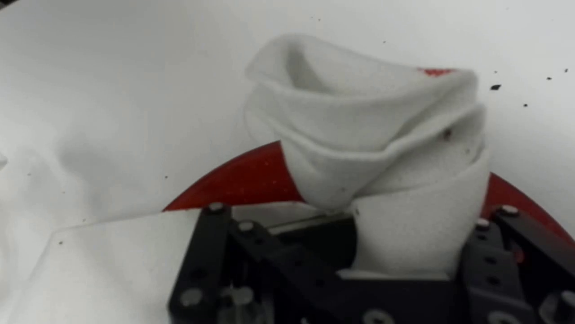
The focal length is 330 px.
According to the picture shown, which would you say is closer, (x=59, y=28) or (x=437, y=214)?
(x=437, y=214)

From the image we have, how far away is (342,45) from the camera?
7.98 inches

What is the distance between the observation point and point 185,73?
0.205 meters

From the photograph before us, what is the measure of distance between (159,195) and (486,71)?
209 mm

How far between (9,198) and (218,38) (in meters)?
0.162

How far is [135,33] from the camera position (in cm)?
20.8

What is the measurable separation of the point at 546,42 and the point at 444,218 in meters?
0.158

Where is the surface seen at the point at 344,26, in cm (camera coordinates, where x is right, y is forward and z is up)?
(3.4, 20.3, 8.4)

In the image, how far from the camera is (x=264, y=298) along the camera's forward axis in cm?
9.9

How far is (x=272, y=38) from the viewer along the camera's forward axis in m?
0.205

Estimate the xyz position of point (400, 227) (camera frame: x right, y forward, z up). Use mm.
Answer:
(39, 117, -23)

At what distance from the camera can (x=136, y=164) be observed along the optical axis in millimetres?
201

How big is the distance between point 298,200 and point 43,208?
16.1cm

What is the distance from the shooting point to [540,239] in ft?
0.363

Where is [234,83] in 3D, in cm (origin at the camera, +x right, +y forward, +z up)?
(-3.3, 20.3, 4.9)

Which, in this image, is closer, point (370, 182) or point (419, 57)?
point (370, 182)

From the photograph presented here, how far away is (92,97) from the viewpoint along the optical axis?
206mm

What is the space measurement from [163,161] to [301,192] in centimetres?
9.8

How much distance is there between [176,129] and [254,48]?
0.069m

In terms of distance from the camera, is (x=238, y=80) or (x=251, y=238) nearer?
(x=251, y=238)

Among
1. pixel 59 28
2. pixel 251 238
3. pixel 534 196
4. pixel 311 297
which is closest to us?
pixel 311 297

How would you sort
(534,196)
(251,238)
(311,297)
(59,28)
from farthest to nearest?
(59,28) > (534,196) > (251,238) > (311,297)

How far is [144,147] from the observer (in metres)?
0.202
